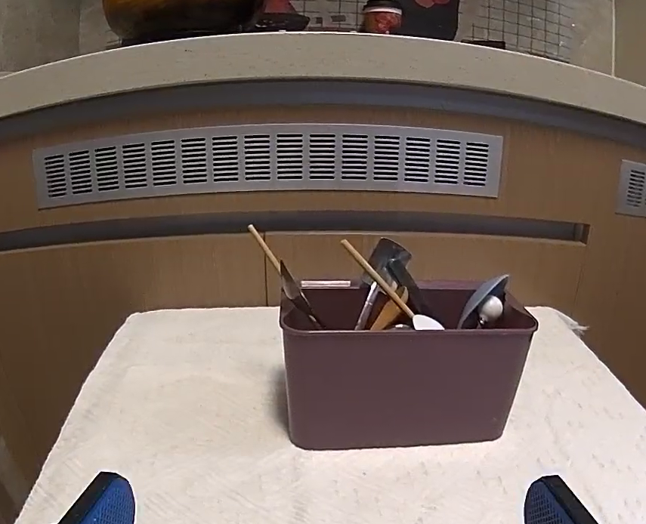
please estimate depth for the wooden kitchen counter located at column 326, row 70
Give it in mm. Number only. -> 483
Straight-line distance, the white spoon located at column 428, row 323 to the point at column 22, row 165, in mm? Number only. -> 537
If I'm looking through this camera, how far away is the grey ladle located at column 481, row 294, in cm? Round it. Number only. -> 36
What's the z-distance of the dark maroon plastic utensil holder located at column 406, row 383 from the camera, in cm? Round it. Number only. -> 32
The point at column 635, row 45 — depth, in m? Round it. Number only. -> 0.91
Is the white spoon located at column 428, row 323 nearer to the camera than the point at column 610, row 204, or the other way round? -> white spoon located at column 428, row 323
